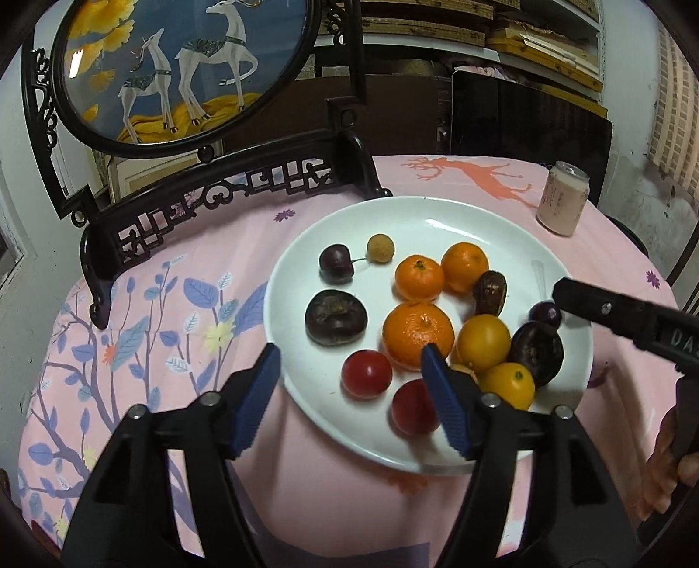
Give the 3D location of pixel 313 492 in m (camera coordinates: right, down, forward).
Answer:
(-0.020, 0.120, 0.114)

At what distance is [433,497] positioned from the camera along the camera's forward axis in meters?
0.108

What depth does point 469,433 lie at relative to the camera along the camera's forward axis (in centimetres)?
6.3

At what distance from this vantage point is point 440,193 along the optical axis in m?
0.350

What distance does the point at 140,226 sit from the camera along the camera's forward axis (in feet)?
0.790

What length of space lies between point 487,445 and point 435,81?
1088 mm

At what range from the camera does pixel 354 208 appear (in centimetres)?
25.8

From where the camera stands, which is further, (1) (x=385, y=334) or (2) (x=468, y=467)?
(1) (x=385, y=334)

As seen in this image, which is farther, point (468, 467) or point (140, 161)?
point (140, 161)

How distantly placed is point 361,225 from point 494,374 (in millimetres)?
181

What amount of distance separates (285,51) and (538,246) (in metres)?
0.333

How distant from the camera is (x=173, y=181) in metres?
0.237

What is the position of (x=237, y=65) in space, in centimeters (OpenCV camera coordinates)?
(-11.6, -22.0, 19.6)

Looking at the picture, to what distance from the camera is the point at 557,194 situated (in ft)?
0.835

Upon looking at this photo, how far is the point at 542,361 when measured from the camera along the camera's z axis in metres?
0.132

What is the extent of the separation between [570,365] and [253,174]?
37.6 centimetres

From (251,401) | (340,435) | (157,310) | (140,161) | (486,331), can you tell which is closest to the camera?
(251,401)

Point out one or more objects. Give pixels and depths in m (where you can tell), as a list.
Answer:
- tan longan (380, 248): 0.229 m
- dark brown round fruit (335, 323): 0.167 m
- round deer screen (175, 66)
- dark cherry (335, 263): 0.210 m
